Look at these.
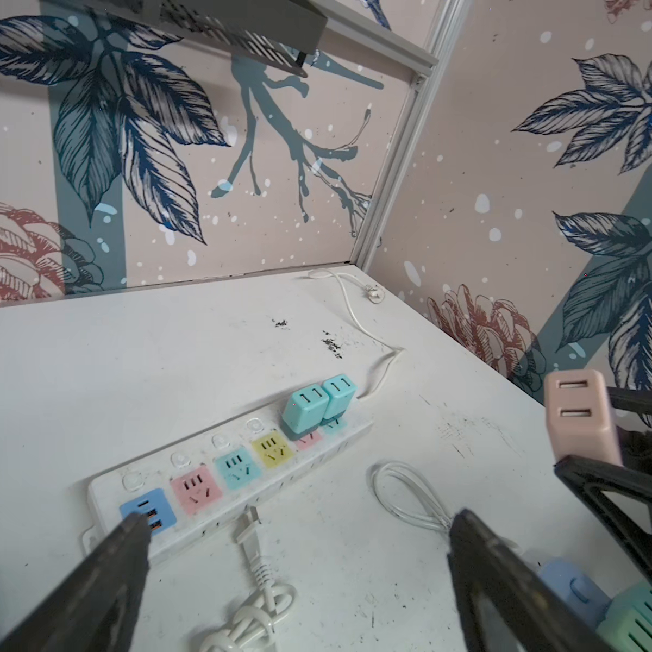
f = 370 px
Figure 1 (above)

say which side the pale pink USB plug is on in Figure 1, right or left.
Right.
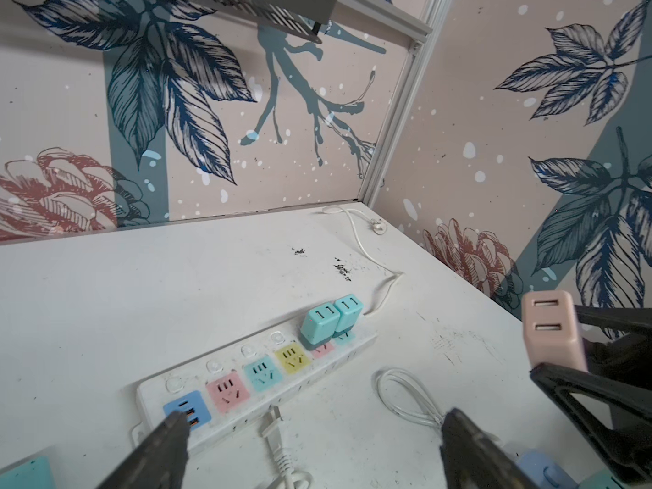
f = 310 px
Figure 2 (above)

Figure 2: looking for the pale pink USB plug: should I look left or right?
Right.
